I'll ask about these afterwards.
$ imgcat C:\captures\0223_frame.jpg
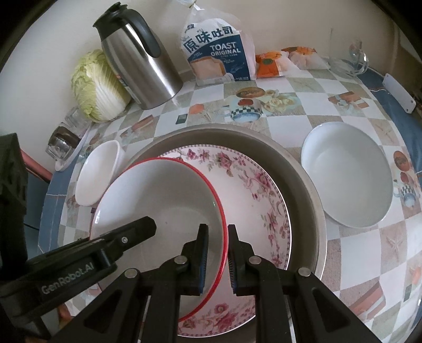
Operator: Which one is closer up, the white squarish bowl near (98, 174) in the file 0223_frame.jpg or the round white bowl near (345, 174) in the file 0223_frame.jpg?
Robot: The round white bowl, by the look of it.
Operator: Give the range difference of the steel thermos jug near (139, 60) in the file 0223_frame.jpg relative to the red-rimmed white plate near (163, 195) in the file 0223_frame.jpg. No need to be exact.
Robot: It's 8 cm deeper.
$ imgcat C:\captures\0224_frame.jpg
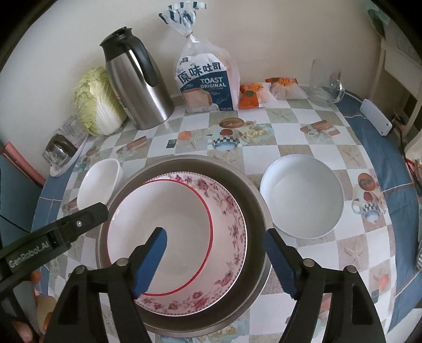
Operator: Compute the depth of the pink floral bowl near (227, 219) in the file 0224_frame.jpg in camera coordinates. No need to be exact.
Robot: Roughly 19 cm from the viewpoint.
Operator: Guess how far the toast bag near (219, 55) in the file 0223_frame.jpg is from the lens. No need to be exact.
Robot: It's about 23 cm away.
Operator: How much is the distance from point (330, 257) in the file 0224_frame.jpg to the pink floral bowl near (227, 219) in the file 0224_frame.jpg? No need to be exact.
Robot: 16 cm
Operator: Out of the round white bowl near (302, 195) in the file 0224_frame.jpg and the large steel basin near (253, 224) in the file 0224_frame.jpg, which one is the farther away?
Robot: The round white bowl is more distant.
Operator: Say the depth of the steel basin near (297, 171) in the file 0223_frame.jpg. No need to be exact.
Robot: 12 cm.
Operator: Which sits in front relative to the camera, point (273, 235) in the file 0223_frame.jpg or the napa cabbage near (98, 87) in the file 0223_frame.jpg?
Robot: Point (273, 235) in the file 0223_frame.jpg is the nearer one.
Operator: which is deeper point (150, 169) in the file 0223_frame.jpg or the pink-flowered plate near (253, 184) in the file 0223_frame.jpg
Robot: Looks like the pink-flowered plate near (253, 184) in the file 0223_frame.jpg.
